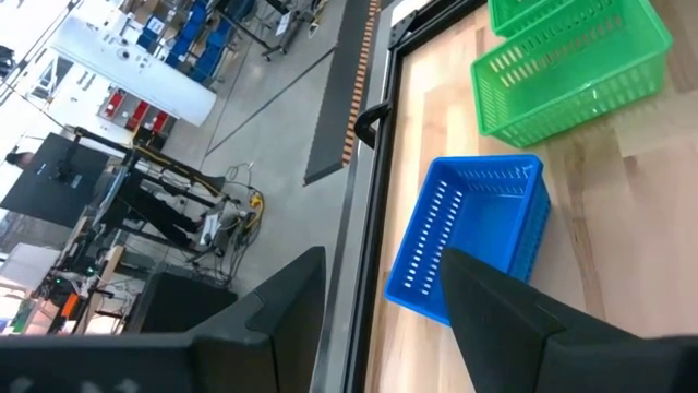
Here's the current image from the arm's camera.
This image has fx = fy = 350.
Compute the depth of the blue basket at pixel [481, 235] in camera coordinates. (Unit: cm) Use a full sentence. The distance from the camera to the blue basket at pixel [481, 235] is 36 cm.
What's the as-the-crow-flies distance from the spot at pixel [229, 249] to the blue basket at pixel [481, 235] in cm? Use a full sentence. A straight line from the spot at pixel [229, 249] to the blue basket at pixel [481, 235] would be 292 cm long.
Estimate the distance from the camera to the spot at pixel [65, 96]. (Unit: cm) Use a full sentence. In camera coordinates, the spot at pixel [65, 96] has a depth of 433 cm.
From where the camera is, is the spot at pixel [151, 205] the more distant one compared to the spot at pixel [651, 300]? yes
